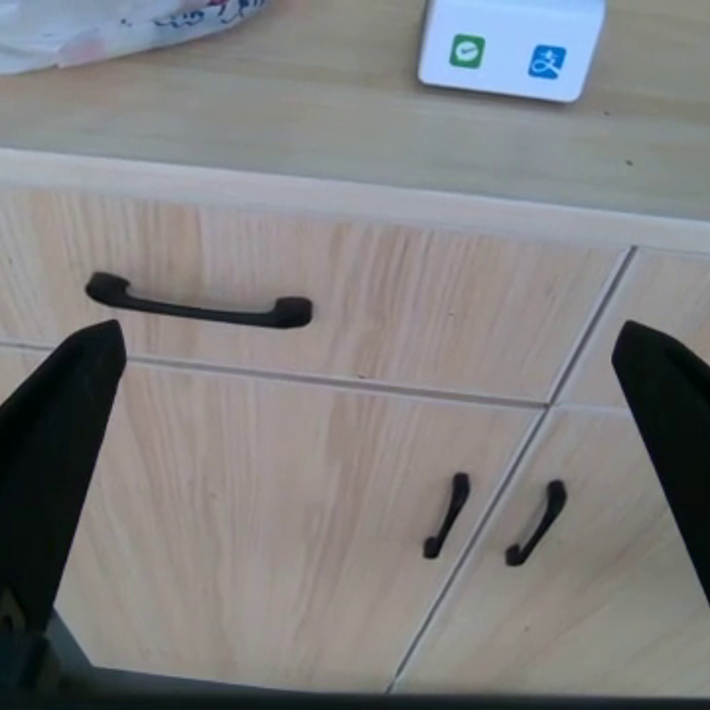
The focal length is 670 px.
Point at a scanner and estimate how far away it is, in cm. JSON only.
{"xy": [511, 44], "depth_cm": 36.3}
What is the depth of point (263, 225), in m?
0.333
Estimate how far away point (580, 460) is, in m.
0.465
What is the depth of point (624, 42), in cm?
45.8
